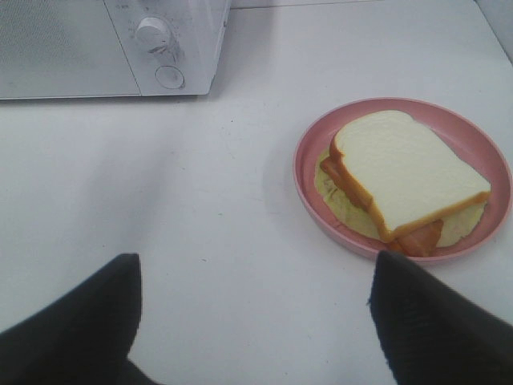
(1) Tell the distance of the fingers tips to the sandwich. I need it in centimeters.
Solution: 29.0
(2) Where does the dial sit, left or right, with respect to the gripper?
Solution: left
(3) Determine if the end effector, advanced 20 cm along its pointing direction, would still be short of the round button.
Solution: Yep
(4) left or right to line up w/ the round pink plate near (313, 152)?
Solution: right
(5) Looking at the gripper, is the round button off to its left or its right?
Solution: left
